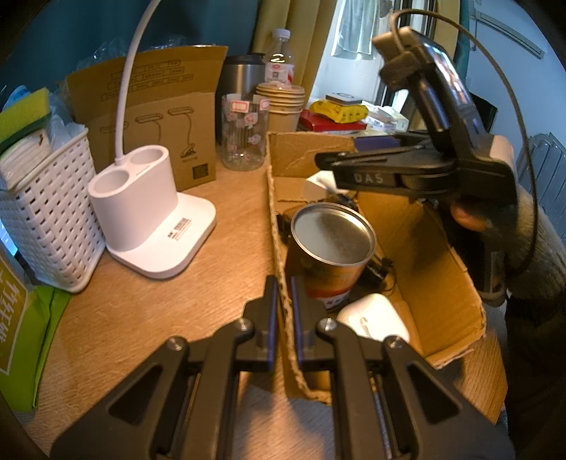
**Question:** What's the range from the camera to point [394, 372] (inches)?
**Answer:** About 2.0 in.

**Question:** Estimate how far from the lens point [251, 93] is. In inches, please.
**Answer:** About 11.1 in.

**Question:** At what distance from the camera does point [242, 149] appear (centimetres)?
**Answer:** About 27.2 cm.

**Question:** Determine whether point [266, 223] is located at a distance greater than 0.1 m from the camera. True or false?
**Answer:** True.

